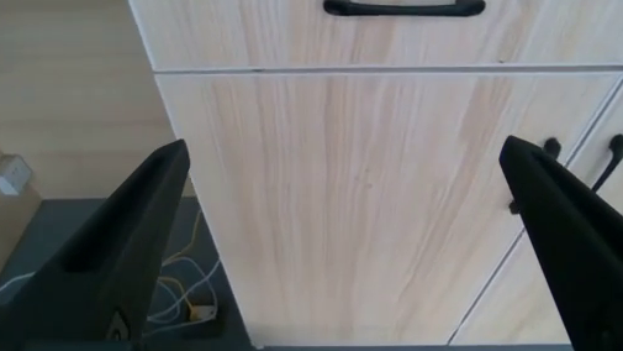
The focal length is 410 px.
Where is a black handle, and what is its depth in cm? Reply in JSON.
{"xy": [469, 6], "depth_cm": 34.7}
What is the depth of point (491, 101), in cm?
45.3
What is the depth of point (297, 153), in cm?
50.2
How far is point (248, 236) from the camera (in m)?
0.621
